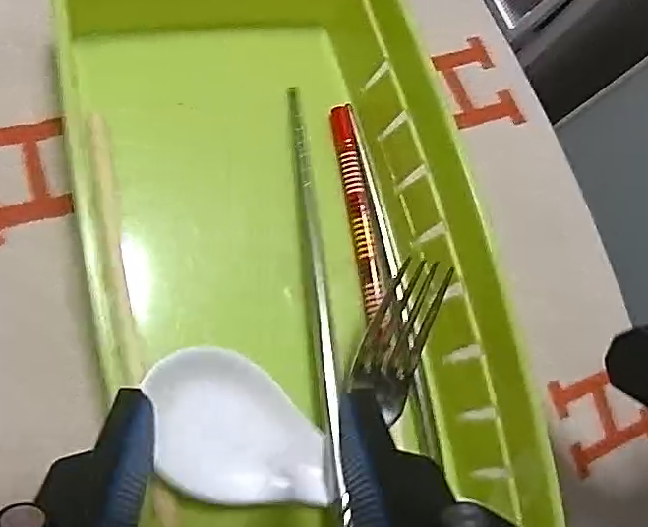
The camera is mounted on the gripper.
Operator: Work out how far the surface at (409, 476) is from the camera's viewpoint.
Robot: 9.4 centimetres
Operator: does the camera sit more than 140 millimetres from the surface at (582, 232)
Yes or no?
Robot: yes
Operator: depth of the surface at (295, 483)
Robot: 17.1 centimetres
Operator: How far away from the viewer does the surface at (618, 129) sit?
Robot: 57.0 centimetres
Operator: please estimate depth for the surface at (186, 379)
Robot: 15.8 centimetres
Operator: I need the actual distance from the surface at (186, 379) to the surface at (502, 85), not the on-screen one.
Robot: 18.9 centimetres
